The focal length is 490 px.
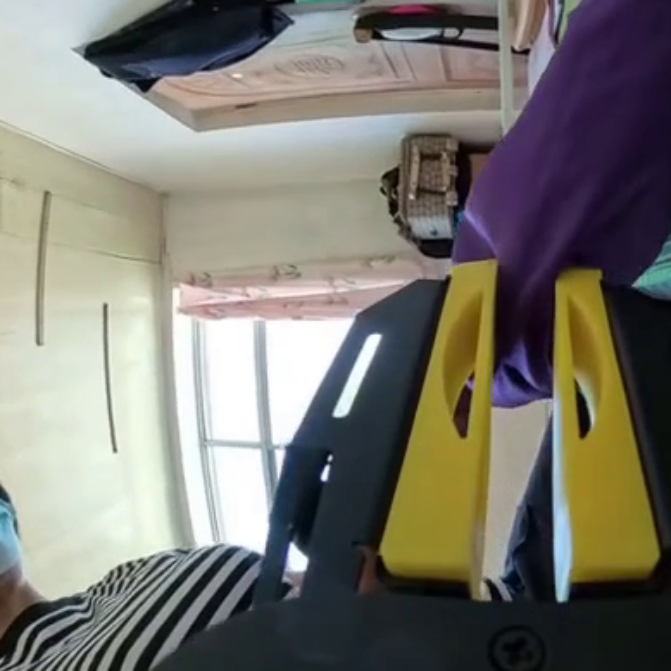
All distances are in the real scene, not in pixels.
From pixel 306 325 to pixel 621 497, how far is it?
14.272ft

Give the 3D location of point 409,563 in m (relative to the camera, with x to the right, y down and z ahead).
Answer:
(0.008, 0.032, 0.066)

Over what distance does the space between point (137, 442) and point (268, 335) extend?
1.507 metres

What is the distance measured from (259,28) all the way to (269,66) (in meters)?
0.677

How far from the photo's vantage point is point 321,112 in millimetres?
2751

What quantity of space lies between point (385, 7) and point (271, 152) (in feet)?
6.202

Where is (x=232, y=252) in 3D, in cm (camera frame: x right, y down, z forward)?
(-91.1, -68.1, 427.0)

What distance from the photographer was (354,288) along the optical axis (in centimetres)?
393.0

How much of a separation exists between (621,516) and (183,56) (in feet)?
7.022

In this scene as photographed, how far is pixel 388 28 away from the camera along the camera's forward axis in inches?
63.97

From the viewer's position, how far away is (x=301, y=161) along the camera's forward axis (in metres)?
3.507

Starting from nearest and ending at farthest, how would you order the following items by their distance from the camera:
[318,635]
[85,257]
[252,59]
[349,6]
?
[318,635] < [349,6] < [252,59] < [85,257]

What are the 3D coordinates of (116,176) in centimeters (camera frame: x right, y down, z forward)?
(-187.7, -120.1, 386.9)

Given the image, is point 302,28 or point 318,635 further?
point 302,28

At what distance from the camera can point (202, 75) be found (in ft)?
7.848

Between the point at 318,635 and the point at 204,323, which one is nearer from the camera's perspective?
the point at 318,635

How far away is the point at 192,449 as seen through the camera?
15.539 ft

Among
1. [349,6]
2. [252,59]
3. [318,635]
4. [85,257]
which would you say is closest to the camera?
[318,635]

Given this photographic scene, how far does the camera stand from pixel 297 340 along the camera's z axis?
4.449 m

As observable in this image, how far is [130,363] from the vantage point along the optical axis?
4202 millimetres

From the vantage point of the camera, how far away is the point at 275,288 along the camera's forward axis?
13.594 feet

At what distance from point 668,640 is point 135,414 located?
4.643 m

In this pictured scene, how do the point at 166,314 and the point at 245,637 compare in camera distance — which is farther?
the point at 166,314
